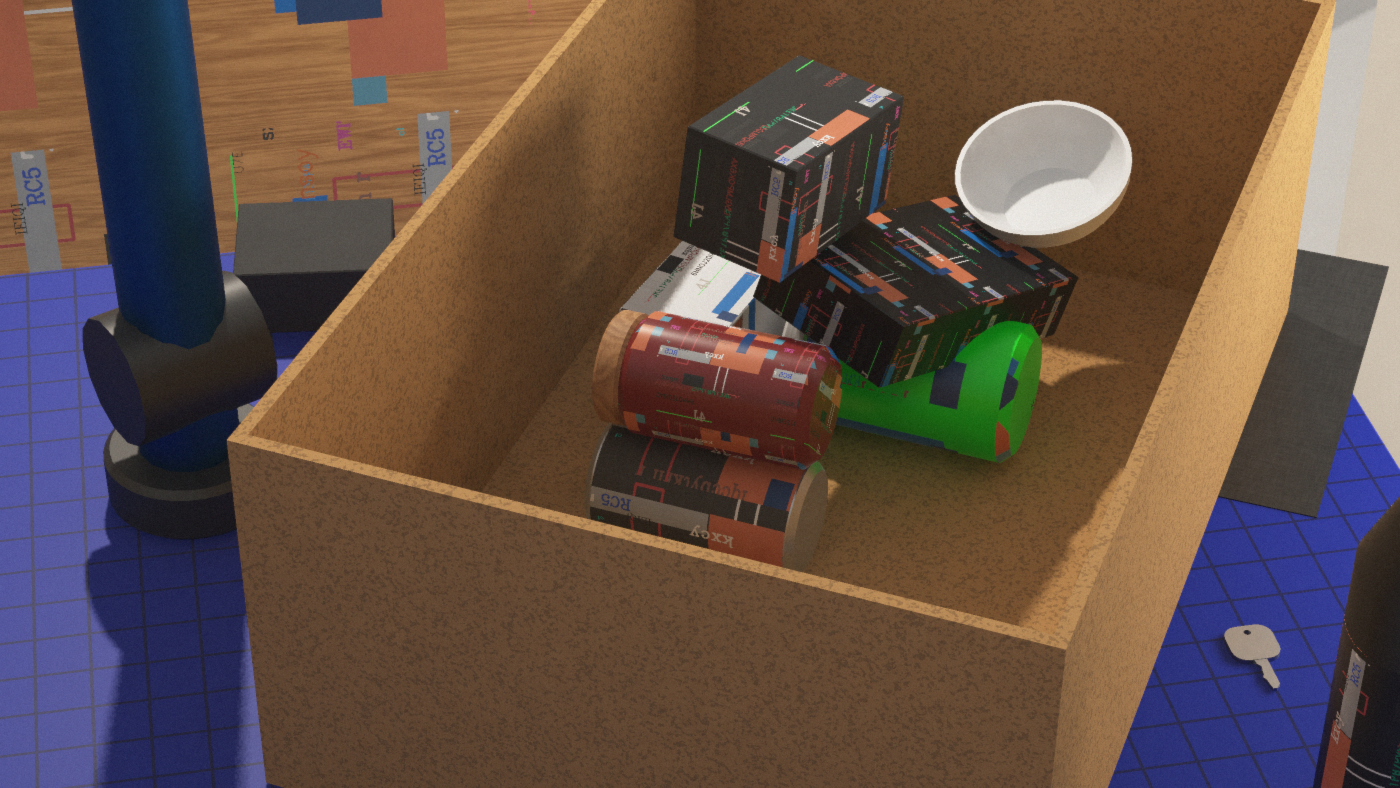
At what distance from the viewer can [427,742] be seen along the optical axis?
1.421 m

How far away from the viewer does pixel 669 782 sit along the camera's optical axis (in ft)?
4.511

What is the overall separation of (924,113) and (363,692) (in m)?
0.601

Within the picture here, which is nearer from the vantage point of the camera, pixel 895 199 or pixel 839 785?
pixel 839 785

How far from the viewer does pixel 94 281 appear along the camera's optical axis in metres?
1.840

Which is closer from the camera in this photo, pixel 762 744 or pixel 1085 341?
pixel 762 744

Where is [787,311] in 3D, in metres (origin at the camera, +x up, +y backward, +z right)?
(0.046, -1.633, 0.049)

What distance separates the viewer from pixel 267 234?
1.803 metres

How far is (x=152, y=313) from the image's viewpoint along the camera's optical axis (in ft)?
5.142

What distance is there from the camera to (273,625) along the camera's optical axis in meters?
1.413

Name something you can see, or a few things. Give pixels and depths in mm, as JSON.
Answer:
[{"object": "jar", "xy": [718, 387], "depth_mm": 1547}, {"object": "bowl", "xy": [1044, 173], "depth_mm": 1755}]

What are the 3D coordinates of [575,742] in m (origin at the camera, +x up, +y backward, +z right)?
(-0.165, -1.383, -0.059)

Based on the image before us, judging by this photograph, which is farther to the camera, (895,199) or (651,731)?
(895,199)

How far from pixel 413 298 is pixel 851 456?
1.028 feet

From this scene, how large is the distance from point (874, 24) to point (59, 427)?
0.550m

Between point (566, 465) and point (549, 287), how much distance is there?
0.105 m

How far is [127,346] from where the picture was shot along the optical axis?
157.0 cm

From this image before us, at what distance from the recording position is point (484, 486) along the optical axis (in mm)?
1670
